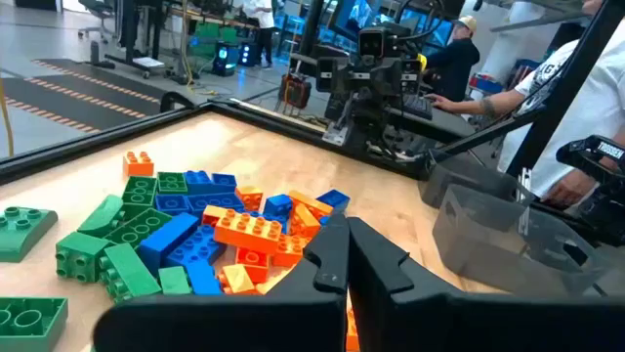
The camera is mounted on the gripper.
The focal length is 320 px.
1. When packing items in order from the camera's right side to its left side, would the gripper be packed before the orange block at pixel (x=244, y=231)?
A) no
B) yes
B
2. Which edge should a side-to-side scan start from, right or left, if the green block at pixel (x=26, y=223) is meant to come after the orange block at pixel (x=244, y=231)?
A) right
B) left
A
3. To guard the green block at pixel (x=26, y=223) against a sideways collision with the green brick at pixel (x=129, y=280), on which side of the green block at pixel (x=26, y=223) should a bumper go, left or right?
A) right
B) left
A
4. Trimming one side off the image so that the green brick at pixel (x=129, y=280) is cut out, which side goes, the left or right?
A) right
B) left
B
